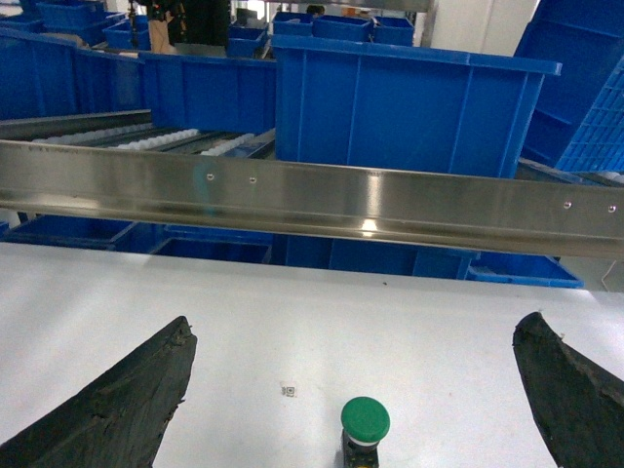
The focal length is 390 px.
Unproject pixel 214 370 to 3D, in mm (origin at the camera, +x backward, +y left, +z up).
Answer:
(-427, 117, -140)

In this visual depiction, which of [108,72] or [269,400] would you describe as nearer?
[269,400]

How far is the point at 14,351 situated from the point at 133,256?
206 millimetres

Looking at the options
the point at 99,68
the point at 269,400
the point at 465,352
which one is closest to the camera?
the point at 269,400

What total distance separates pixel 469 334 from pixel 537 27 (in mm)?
615

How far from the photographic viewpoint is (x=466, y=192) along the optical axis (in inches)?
17.72

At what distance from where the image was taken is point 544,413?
89mm

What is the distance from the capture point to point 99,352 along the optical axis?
0.44 metres

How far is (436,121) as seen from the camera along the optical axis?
494 mm

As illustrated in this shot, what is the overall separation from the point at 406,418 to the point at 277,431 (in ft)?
0.42

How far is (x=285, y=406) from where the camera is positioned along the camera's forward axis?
394 millimetres

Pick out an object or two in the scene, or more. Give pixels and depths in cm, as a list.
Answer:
- green button (366,429): 29.4 cm

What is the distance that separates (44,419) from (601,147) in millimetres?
913

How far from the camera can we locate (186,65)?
93.7cm

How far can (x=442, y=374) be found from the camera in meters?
0.44

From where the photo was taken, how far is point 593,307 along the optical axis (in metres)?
0.58

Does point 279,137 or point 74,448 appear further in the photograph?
point 279,137

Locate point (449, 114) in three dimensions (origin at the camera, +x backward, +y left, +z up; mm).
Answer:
(-490, -163, 163)
